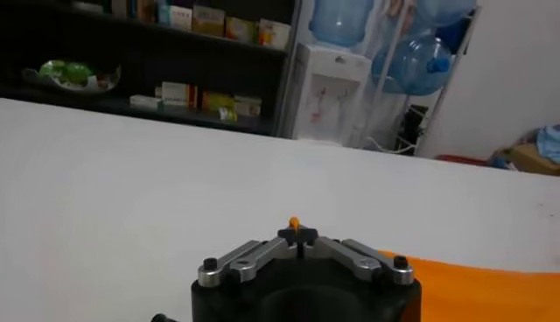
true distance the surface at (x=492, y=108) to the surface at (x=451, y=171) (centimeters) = 177
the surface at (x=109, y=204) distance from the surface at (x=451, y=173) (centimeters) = 49
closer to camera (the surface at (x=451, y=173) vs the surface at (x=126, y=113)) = surface at (x=451, y=173)
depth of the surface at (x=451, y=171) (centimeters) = 48
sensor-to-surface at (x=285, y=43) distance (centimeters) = 129
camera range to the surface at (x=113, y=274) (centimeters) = 20
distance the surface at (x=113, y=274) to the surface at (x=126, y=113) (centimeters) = 133
